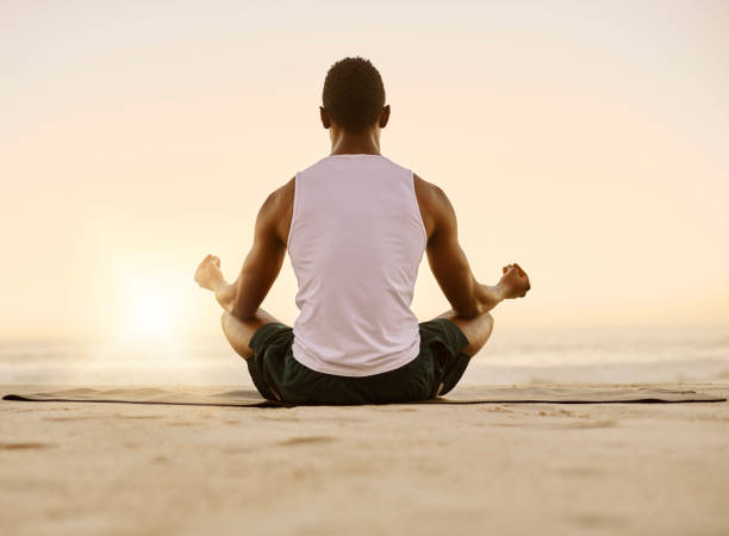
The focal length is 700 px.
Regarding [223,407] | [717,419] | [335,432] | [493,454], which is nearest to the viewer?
[493,454]

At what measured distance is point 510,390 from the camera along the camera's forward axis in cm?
425

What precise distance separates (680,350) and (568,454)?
19534mm

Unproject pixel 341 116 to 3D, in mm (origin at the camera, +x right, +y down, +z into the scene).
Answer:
(-103, -676, 3113)

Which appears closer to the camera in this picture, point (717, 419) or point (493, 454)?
point (493, 454)

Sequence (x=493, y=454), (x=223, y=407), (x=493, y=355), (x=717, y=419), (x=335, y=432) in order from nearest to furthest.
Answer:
(x=493, y=454), (x=335, y=432), (x=717, y=419), (x=223, y=407), (x=493, y=355)

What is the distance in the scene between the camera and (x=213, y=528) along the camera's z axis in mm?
1183

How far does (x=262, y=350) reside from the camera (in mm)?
3225

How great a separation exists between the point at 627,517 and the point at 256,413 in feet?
5.57

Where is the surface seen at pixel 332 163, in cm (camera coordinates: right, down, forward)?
(-13, -44, 293)

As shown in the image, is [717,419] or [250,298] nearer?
[717,419]

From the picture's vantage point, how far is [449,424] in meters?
2.28

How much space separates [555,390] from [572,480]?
2769 millimetres

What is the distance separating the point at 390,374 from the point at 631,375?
9.23m

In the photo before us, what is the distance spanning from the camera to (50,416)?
2678mm

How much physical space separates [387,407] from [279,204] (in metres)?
0.96

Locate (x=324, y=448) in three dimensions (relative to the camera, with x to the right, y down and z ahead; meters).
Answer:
(-0.10, 0.47, 1.83)

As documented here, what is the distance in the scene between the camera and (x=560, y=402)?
317 cm

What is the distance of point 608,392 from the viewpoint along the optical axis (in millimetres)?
3828

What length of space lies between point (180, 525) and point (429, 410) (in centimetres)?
160

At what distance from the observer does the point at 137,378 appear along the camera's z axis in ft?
40.0

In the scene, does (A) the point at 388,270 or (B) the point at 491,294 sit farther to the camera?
(B) the point at 491,294

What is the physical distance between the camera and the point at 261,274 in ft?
10.5
